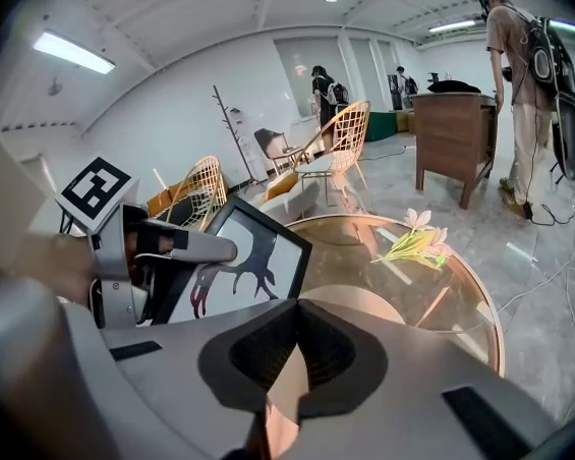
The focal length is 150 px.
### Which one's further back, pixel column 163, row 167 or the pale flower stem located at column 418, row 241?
Pixel column 163, row 167

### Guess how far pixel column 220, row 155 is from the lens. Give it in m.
Approximately 2.590m

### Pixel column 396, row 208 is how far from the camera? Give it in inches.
Approximately 37.9in

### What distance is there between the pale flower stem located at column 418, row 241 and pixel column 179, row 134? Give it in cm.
Approximately 343.9cm

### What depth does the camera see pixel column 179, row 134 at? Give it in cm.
Approximately 221.4cm

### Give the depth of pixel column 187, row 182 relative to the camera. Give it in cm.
Approximately 245.7cm

